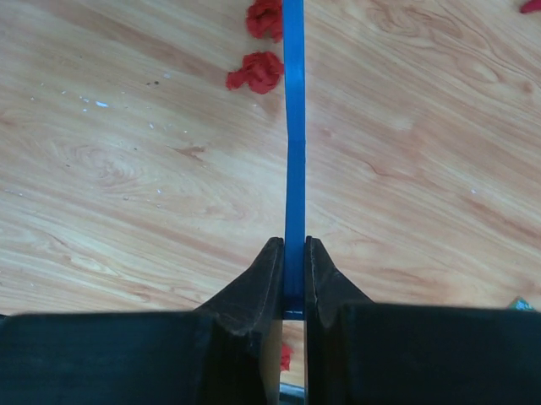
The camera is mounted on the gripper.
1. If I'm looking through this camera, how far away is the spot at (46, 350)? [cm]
About 3 centimetres from the camera.
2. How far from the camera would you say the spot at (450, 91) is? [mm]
Depth: 297 millimetres.
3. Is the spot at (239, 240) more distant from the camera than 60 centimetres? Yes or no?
No.
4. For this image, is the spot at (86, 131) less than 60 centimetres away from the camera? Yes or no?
Yes.
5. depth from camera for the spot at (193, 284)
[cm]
That's 34 centimetres.
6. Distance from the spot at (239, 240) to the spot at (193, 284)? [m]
Roughly 0.06 metres.
